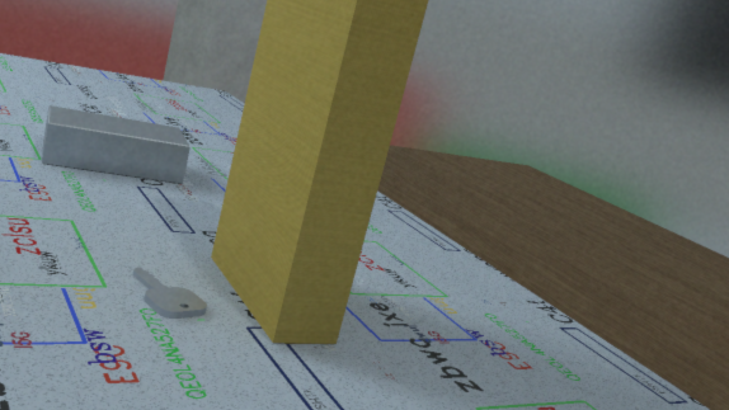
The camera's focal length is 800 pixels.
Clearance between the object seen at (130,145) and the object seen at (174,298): 157 millimeters
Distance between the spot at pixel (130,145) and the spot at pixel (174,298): 191 millimeters
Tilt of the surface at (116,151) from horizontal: 90°
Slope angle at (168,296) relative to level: 0°
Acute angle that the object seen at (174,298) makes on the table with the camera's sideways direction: 47°
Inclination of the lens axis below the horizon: 14°
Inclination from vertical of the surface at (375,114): 0°
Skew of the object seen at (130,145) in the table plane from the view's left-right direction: 21°
